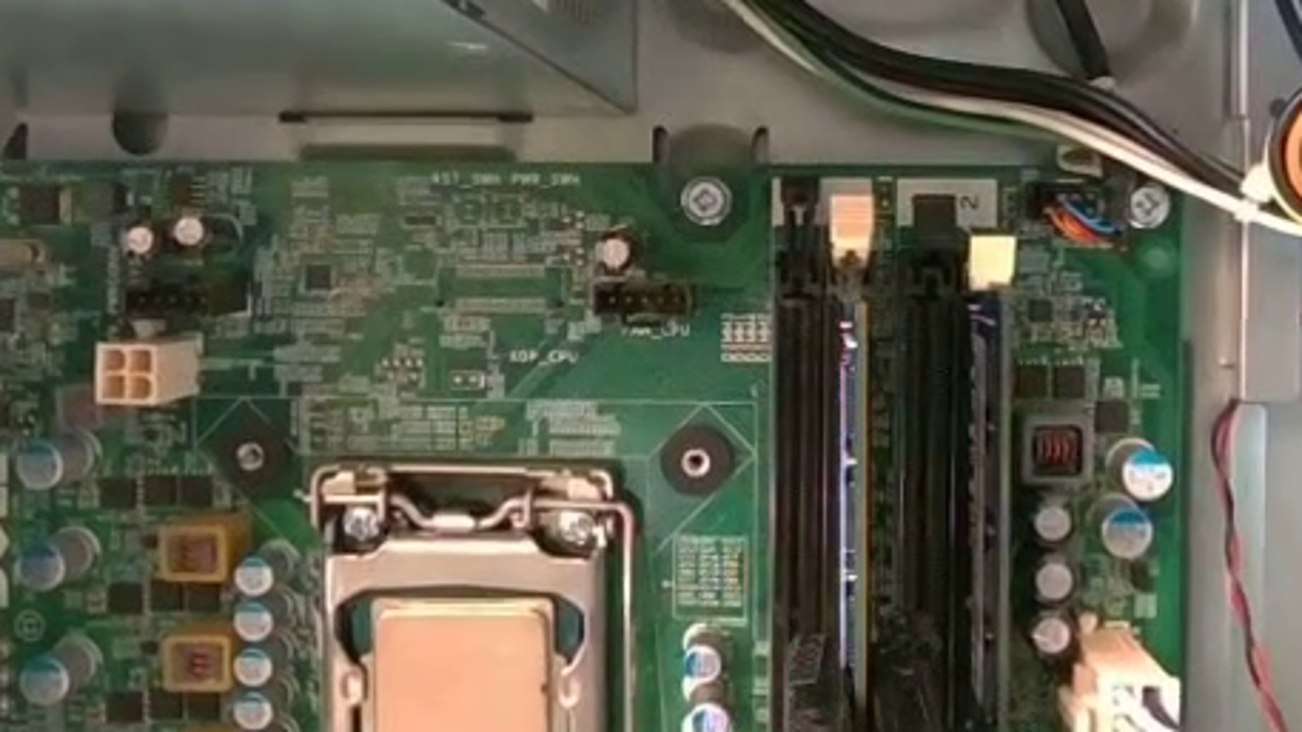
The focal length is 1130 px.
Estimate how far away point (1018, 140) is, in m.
0.187
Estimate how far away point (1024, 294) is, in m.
0.185
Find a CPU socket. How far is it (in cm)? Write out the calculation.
Pixel: (462, 687)
Opposite edges: (325, 663), (632, 647)
Span in pixels = sqrt((632 - 325)**2 + (663 - 647)**2) = 307 px
Physical span ~ 5.0 cm
Distance from the camera = focal length * physical span / span in pixels = 1130 * 5.0 / 307 = 18.4 cm
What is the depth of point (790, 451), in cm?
17.3
